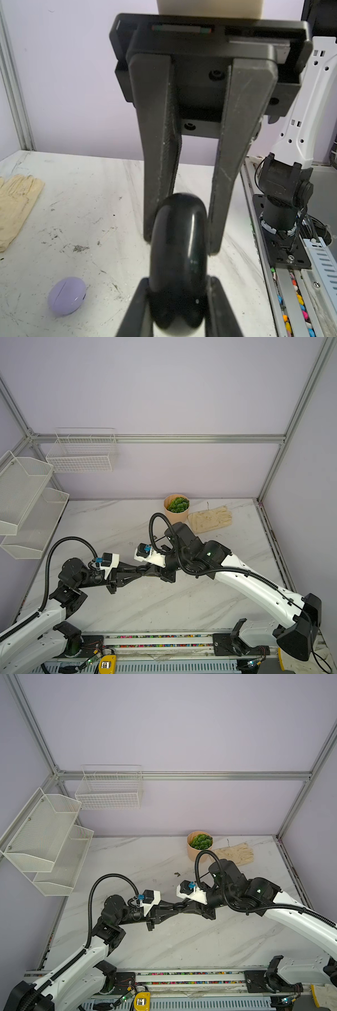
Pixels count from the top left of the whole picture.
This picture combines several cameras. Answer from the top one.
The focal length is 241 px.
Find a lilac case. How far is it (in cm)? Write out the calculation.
Position in the image: (66, 296)
Edges: (58, 282), (76, 310)
Span in pixels = √((76 − 58)² + (310 − 282)²) = 33 px
Real span ≈ 4.7 cm
Distance = focal length × real span / span in pixels = 241 × 4.7 / 33 = 34.3 cm
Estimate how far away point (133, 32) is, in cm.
12.6
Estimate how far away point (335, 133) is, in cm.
72.7
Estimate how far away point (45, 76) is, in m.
0.741
